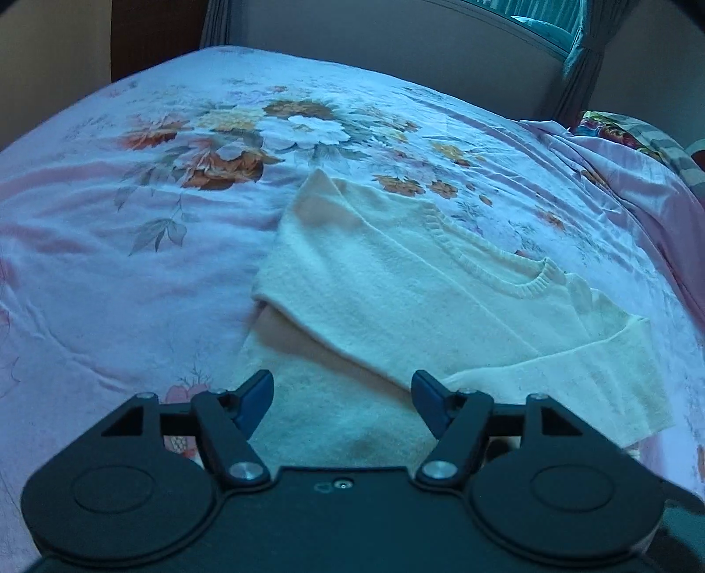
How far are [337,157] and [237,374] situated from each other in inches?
12.22

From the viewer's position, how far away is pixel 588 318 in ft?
0.994

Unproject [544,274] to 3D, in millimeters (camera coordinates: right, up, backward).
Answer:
(233, 28, -329)

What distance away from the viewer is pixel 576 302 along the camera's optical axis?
0.316 metres

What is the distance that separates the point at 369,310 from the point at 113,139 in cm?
44.5

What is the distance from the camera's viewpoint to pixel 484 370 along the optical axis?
21.8cm

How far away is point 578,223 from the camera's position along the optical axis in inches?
17.97

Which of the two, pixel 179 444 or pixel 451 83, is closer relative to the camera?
pixel 179 444

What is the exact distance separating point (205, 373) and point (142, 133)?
1.306 ft

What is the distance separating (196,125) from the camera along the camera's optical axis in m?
0.402

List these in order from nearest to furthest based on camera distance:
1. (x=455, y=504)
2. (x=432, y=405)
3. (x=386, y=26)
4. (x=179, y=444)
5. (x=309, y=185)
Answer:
(x=455, y=504) < (x=432, y=405) < (x=179, y=444) < (x=309, y=185) < (x=386, y=26)

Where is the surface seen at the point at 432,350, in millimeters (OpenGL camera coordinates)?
(62, -36, -222)

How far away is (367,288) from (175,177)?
0.250 m

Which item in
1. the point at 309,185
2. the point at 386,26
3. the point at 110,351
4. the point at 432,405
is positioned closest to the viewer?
the point at 432,405

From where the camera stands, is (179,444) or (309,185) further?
(309,185)

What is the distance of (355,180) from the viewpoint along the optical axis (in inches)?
13.99

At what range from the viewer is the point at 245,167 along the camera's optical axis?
1.127ft

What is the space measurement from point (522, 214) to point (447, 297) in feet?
0.894

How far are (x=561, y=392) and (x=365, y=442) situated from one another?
7.08 inches

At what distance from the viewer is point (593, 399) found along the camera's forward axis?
0.230 metres

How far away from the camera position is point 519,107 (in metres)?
1.407

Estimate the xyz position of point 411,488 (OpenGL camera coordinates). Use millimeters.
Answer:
(13, -37, -56)

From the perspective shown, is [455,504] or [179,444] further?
[179,444]
